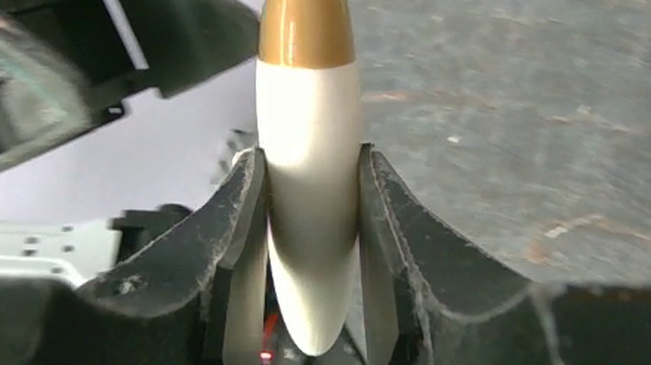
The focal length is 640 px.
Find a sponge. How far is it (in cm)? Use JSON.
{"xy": [308, 104], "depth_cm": 13.0}
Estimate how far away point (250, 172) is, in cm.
12.5
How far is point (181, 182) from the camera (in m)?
0.86
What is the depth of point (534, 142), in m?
0.35
